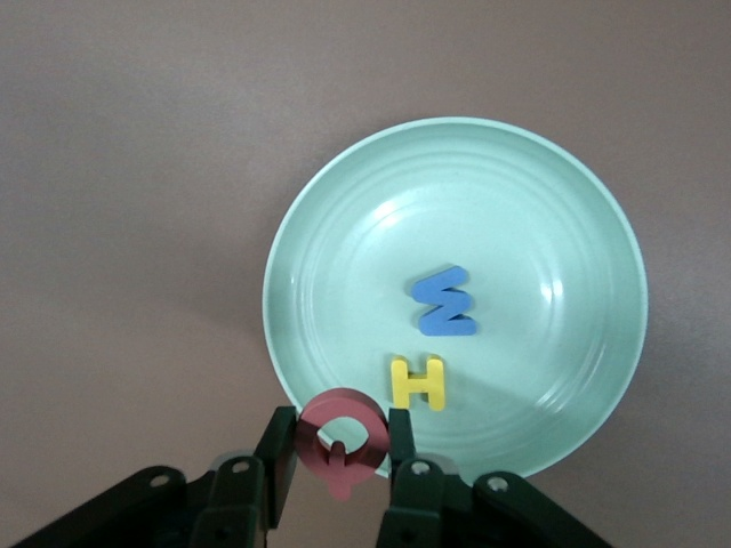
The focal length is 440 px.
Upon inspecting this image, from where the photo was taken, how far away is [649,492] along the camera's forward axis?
0.260 metres

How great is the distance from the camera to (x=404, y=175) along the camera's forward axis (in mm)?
242

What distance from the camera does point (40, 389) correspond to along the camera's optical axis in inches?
11.71

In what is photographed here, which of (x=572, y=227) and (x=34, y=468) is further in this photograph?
(x=34, y=468)

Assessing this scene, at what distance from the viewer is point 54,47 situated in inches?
10.40

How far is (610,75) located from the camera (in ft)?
0.762

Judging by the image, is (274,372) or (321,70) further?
(274,372)

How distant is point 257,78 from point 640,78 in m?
0.208

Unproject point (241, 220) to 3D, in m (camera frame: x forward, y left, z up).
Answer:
(0.266, 0.077, 0.035)

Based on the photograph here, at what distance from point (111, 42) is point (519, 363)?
30.4 cm

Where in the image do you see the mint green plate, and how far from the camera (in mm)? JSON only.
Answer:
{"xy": [537, 228], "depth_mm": 241}

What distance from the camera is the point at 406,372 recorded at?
0.255 metres

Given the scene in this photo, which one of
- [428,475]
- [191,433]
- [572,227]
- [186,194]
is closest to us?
[428,475]

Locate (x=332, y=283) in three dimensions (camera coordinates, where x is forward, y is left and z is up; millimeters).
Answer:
(258, 21, -3)

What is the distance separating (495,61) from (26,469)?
1.322ft

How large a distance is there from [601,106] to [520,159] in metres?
0.055

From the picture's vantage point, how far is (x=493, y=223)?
24.4 cm

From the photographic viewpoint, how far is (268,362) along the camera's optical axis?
0.276 meters
